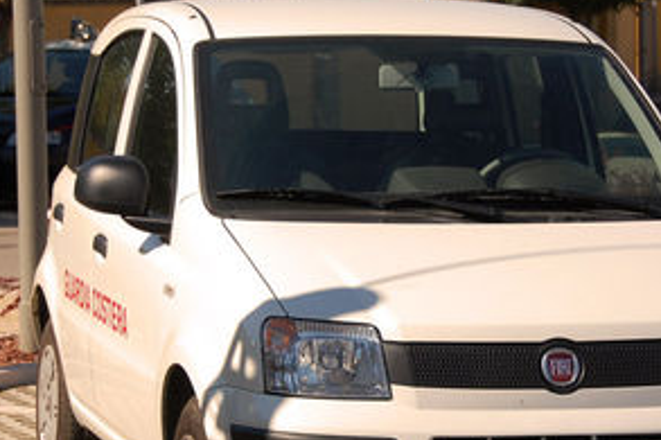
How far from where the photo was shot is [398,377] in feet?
23.2

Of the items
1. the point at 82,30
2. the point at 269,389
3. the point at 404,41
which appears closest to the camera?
the point at 269,389

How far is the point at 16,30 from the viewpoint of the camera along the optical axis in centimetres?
1381

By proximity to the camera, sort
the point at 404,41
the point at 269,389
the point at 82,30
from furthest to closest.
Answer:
1. the point at 82,30
2. the point at 404,41
3. the point at 269,389

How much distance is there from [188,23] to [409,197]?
3.82ft

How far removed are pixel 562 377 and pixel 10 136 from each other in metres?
19.5

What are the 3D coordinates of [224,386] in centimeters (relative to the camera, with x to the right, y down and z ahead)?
(-31, 49, 727)

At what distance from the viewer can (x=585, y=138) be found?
28.2ft

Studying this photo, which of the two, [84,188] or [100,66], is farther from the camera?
[100,66]

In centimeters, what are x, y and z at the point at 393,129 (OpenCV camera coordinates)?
(21, -30, 835)

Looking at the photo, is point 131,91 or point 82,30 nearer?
point 131,91

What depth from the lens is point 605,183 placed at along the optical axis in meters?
8.33

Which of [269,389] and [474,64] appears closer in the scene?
[269,389]

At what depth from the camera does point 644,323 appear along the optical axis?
23.6ft

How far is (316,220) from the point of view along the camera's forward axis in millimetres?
7849

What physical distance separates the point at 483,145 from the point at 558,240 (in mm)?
746

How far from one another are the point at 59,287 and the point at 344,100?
6.01 ft

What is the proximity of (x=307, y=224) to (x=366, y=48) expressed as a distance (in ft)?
3.18

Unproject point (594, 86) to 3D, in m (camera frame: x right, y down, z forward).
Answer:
(0.93, -0.47, 8.74)

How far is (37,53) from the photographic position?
1371cm

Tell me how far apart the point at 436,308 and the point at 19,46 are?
23.4 feet

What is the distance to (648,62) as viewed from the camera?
56229mm

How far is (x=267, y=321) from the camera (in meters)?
7.20
